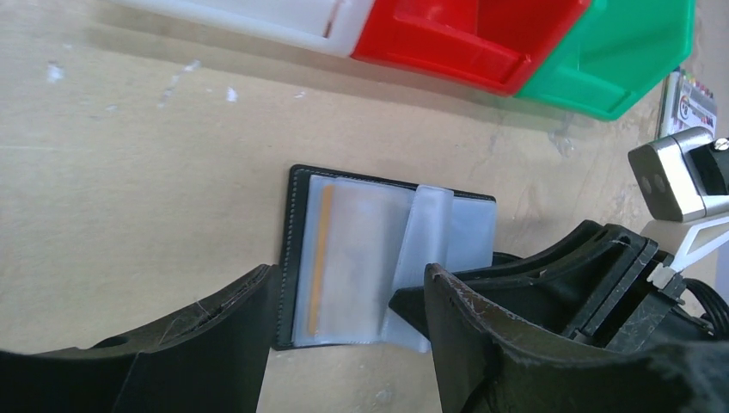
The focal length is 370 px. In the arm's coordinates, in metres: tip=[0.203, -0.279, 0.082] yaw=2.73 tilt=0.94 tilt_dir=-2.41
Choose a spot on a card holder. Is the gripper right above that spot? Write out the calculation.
Card holder: at (370, 227)
Where the gripper would land: (298, 254)
Offset right in the picture ~ 0.041 m
Offset up in the picture ~ 0.014 m
Picture right, in the arm's axes = (cos(yaw), sin(yaw)) = (cos(2.73), sin(2.73)) = (-0.916, 0.400)
Picture up, in the arm's axes = (-sin(yaw), cos(yaw)) = (-0.400, -0.916)
Move = offset right * picture right + offset up * picture up = 0.041 * (-0.916, 0.400) + 0.014 * (-0.400, -0.916) = (-0.043, 0.004) m
New position = tip + move = (0.203, -0.279) + (-0.043, 0.004) = (0.160, -0.275) m
Length of the move = sqrt((-0.043)**2 + 0.004**2) = 0.043 m
Lined up (within 0.02 m)? 0.043 >= 0.02, so no
